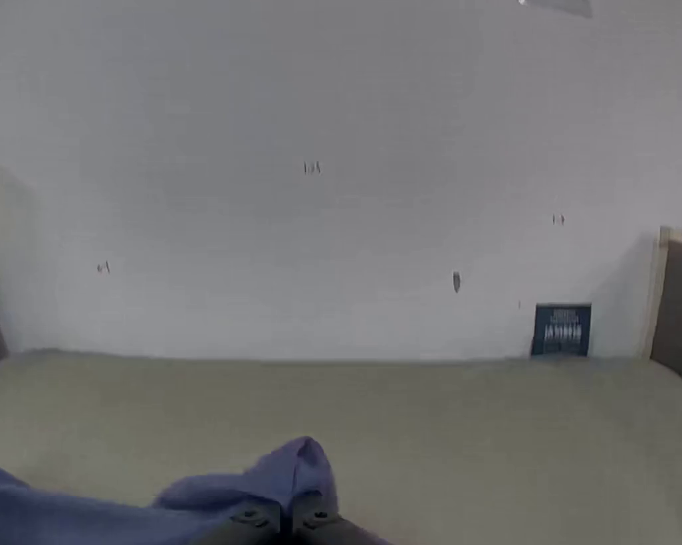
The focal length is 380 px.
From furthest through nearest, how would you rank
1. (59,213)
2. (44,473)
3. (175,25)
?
1. (59,213)
2. (175,25)
3. (44,473)

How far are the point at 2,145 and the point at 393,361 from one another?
1.462 m

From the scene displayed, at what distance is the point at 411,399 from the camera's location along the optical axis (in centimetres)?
71.1

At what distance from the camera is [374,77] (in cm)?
83.3

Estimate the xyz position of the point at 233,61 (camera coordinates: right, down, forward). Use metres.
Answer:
(-0.249, -0.540, 0.839)

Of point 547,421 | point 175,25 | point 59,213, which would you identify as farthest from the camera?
point 59,213

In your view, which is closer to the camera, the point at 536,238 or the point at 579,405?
the point at 579,405

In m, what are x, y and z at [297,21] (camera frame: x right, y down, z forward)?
(-0.086, -0.626, 0.810)

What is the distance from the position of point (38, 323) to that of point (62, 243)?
33.3 cm

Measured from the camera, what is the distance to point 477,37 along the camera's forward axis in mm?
793

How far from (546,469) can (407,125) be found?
29.73 inches

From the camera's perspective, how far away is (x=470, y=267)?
90.3cm

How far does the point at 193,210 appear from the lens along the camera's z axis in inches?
36.18

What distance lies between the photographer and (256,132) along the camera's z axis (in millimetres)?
873

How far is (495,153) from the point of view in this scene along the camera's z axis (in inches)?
33.39

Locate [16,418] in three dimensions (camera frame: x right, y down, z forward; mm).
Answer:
(-730, 309, 589)

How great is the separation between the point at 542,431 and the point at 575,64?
0.880m

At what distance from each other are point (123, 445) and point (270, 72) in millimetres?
880

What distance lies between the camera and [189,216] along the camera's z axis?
923mm

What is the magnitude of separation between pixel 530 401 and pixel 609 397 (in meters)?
0.190

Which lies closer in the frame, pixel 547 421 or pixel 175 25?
pixel 547 421

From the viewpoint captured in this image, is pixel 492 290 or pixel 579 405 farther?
pixel 492 290

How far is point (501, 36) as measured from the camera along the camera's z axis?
78.5cm
